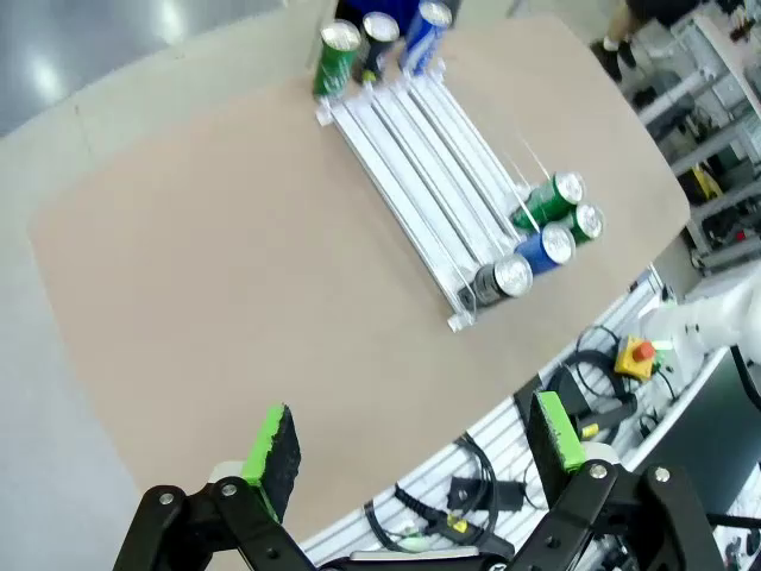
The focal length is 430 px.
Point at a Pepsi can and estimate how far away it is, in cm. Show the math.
Position in the image: (551, 249)
Edges: (537, 233), (558, 264)
Span in the image = √((558 - 537)² + (264 - 233)²) = 37 px
Physical span ≈ 4.6 cm
Depth = focal length × physical span / span in the image = 430 × 4.6 / 37 = 53.5 cm
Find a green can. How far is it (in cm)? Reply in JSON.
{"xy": [585, 220], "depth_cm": 52.7}
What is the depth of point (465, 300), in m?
0.595
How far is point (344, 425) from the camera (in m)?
0.542
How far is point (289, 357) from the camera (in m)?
0.540
